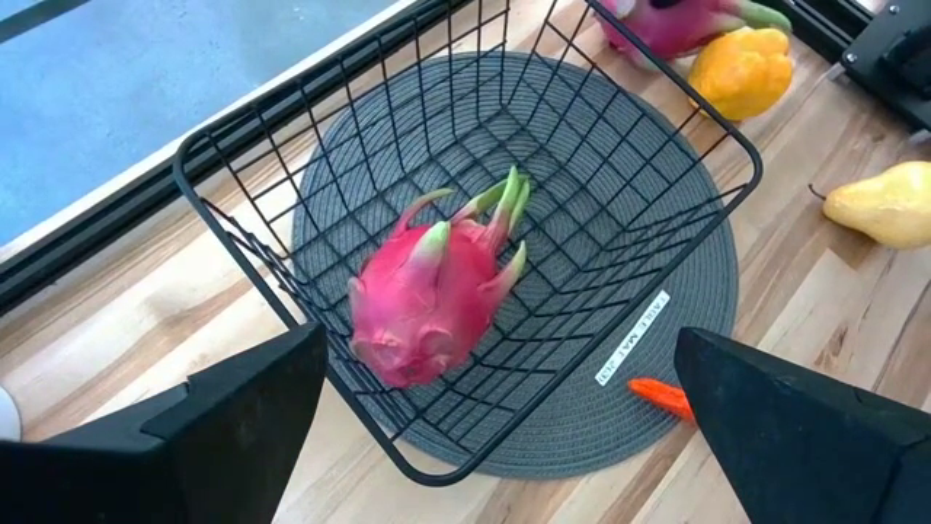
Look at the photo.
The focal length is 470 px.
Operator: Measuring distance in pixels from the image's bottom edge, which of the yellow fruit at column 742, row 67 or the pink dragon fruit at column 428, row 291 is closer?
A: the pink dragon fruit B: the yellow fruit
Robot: A
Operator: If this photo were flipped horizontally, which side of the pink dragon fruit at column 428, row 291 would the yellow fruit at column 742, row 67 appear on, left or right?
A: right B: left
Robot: B
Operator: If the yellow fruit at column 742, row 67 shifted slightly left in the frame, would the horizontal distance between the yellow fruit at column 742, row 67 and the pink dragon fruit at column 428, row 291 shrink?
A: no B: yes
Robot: B
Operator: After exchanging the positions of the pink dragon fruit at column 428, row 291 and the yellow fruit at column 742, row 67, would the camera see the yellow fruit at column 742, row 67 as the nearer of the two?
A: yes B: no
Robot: A
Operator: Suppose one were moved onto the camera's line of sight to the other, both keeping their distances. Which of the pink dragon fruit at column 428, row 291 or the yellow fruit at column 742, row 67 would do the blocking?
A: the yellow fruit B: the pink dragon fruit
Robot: B
